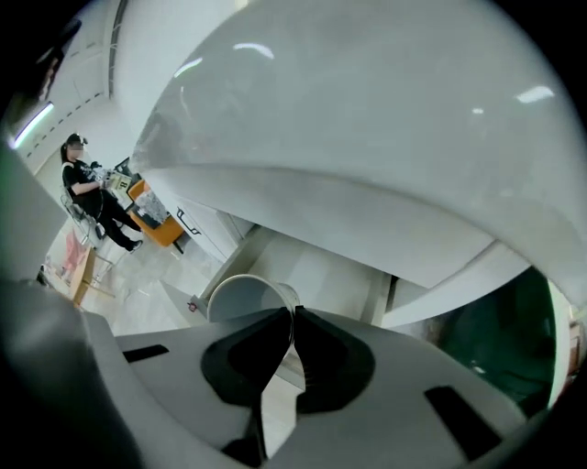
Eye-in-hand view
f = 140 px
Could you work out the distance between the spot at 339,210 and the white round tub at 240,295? 11.5 cm
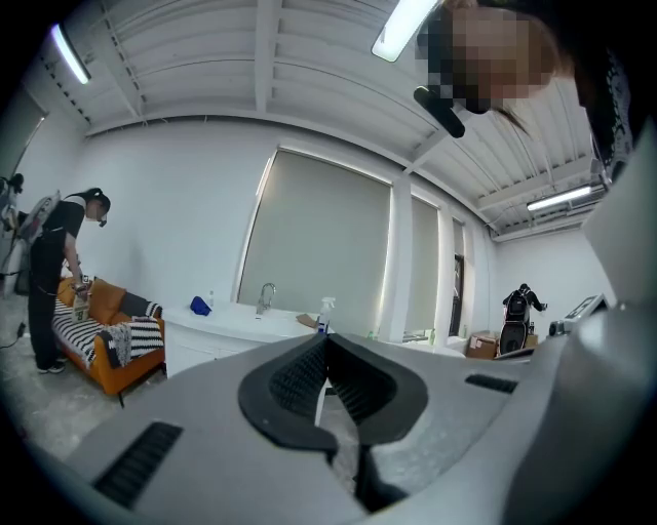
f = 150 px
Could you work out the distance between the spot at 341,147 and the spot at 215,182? 140.7 cm
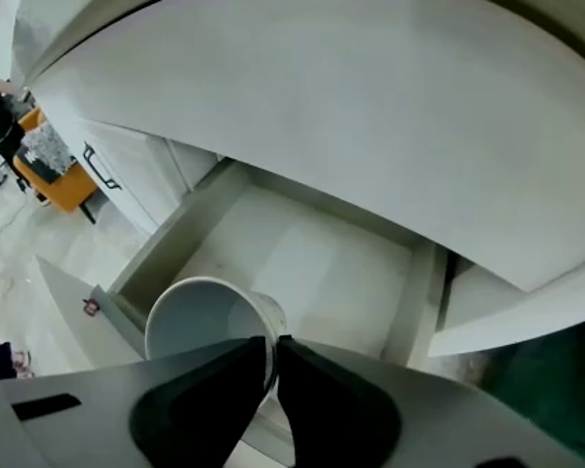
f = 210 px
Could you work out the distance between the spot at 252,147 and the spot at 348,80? 6.4 cm
